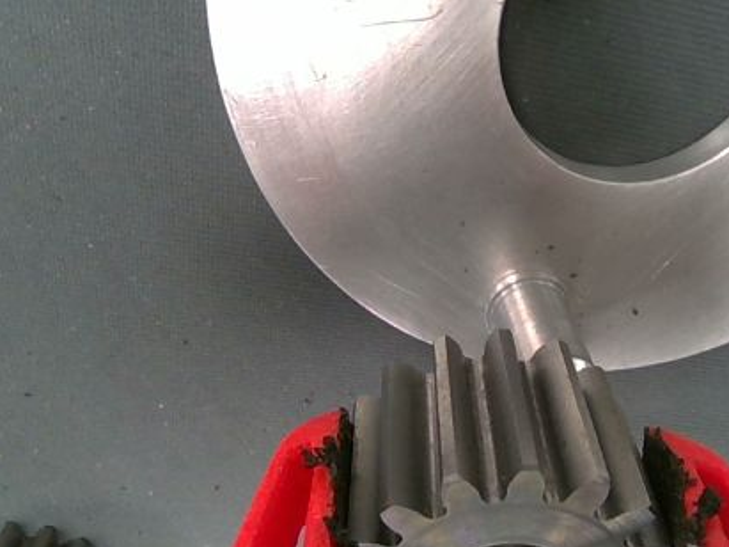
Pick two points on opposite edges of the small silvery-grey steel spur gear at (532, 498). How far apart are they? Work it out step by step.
Physical span ≈ 3.5 cm
Endpoints: (352, 498), (650, 498)
Span in the image = 650 - 352 = 298 px
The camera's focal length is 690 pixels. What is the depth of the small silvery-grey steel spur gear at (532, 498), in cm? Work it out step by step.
Distance = focal length · physical span / span in the image = 690 · 3.5 / 298 = 8.1 cm
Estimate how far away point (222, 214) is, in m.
0.12
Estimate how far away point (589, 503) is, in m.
0.08
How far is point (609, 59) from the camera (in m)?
0.11
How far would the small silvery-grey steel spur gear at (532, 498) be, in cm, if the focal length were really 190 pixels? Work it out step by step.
Distance = focal length · physical span / span in the image = 190 · 3.5 / 298 = 2.2 cm
